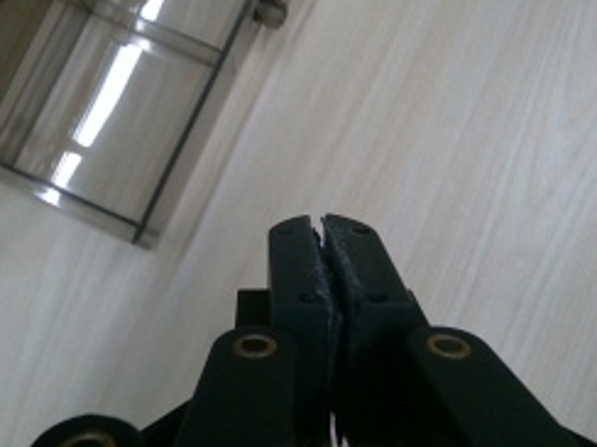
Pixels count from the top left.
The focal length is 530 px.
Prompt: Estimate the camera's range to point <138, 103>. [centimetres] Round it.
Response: 21 cm

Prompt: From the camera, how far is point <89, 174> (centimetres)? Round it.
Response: 21 cm

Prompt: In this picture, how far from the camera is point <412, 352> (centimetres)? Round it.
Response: 7 cm

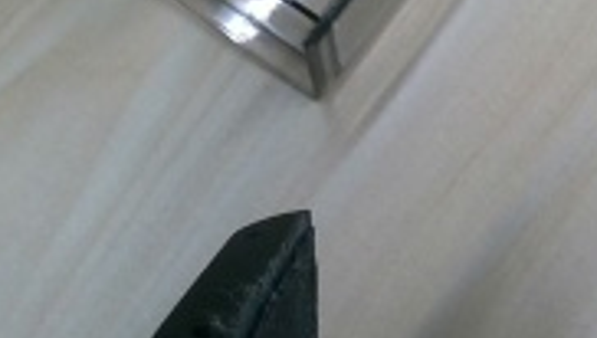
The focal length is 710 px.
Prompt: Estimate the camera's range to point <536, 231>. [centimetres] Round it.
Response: 15 cm

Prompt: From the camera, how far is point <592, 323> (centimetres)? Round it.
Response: 14 cm

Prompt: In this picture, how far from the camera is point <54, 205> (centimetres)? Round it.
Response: 17 cm

